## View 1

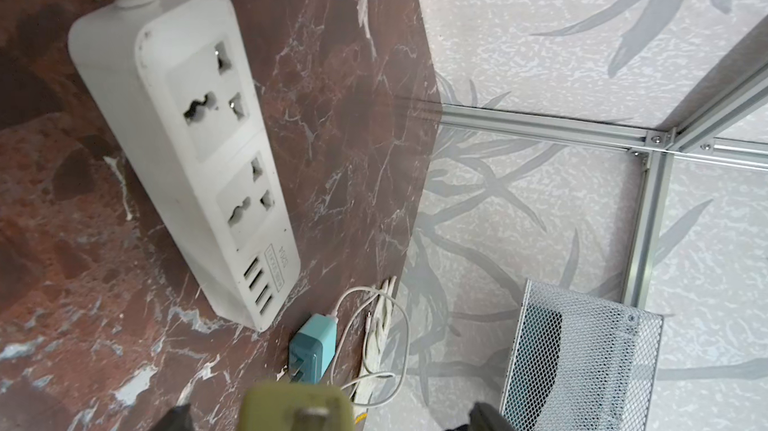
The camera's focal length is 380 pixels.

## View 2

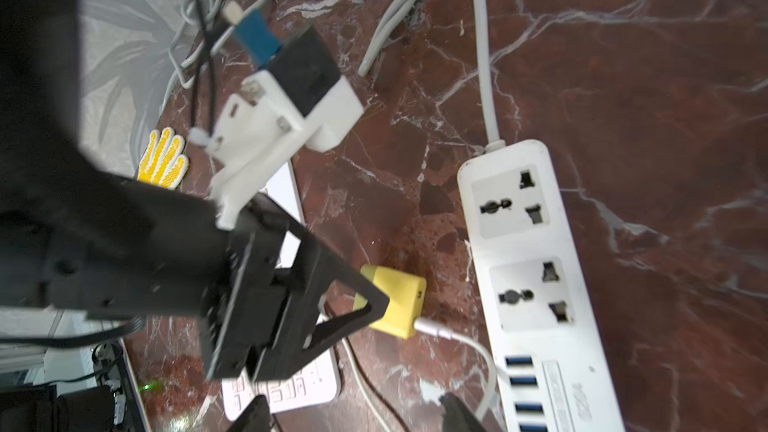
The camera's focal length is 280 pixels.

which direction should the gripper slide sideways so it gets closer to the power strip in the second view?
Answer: right
